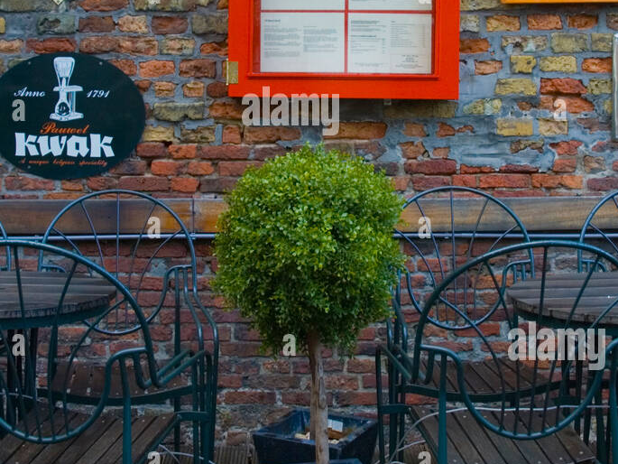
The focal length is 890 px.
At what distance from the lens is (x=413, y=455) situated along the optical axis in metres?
3.88

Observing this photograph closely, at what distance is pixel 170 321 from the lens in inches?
153

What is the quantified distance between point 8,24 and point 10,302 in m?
1.62

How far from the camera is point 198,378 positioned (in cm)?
296

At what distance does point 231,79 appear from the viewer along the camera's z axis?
3762mm

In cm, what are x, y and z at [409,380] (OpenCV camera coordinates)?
(32, 47, 293)

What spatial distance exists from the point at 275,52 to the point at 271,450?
1641 mm

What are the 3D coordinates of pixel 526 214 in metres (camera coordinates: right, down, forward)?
(0.94, -0.08, 3.88)

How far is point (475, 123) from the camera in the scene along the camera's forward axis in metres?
3.88

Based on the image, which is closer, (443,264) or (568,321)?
(568,321)

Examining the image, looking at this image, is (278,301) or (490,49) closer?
(278,301)

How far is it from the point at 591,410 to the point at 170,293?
1.76m

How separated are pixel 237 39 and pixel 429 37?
2.72ft

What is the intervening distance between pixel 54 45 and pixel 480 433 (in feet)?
7.88

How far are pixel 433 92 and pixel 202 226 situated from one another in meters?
1.14

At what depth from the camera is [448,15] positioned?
375 cm

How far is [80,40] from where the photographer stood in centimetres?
381

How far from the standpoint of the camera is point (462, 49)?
3852 millimetres

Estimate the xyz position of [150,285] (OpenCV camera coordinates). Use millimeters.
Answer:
(-686, 229, 3877)

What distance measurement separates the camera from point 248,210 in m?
2.69
